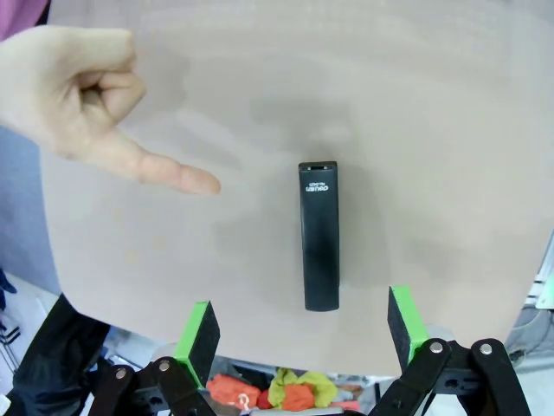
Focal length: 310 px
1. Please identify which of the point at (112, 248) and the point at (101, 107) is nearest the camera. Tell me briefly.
The point at (101, 107) is closer.
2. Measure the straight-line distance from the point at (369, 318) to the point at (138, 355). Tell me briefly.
My estimate is 1954 mm.
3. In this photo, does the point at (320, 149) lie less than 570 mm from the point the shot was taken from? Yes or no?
yes
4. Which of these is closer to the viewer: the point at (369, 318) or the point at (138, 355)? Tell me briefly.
The point at (369, 318) sits closer.
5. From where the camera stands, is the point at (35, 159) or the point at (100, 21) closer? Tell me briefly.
The point at (100, 21), it seems.
